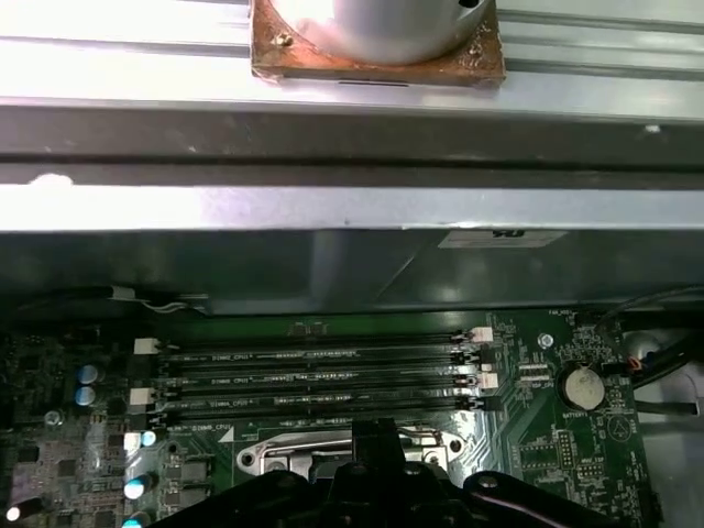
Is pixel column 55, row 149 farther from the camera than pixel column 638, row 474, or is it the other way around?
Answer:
Pixel column 638, row 474
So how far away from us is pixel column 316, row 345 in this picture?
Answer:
0.204 metres
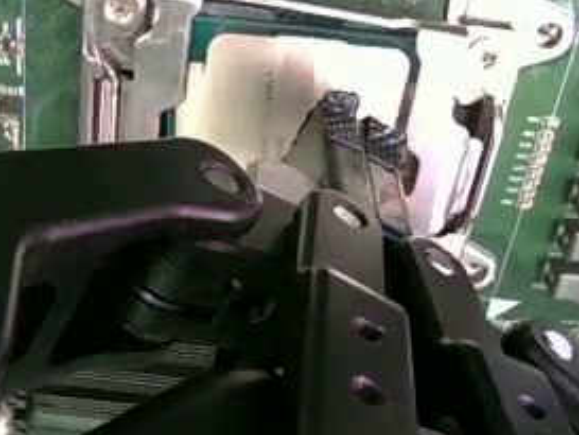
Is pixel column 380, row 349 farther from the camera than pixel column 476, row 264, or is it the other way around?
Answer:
Pixel column 476, row 264
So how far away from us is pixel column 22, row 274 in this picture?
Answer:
0.083 metres
